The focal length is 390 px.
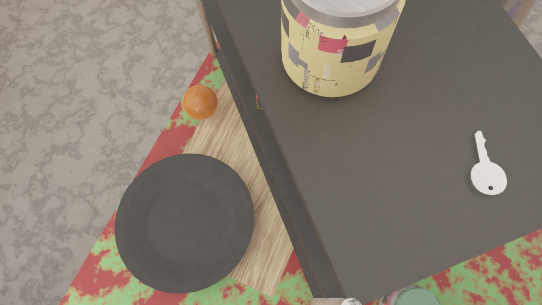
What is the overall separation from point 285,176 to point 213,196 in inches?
8.93

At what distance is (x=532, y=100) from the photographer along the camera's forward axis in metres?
0.339

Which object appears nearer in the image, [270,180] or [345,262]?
[345,262]

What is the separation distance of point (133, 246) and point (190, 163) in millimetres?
169

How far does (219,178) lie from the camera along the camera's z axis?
69.6cm

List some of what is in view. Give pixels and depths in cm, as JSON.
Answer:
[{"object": "plate", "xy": [184, 223], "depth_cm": 67.9}, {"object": "key", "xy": [486, 171], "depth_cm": 31.5}]

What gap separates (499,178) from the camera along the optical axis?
0.313m

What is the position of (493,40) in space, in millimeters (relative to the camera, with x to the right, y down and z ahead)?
(205, -103, 361)

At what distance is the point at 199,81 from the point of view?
0.782 meters

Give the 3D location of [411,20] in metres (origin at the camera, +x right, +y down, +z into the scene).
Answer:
(0.133, -0.126, 0.372)

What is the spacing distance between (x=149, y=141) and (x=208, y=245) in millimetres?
953

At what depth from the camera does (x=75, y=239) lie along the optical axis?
139.9cm

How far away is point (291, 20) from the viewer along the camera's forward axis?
0.278 metres

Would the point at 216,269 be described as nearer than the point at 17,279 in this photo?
Yes

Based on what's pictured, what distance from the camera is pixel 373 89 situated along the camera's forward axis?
34.8 centimetres

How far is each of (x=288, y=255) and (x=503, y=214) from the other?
40.3 cm

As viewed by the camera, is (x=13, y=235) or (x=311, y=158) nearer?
(x=311, y=158)

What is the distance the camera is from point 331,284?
0.460 metres
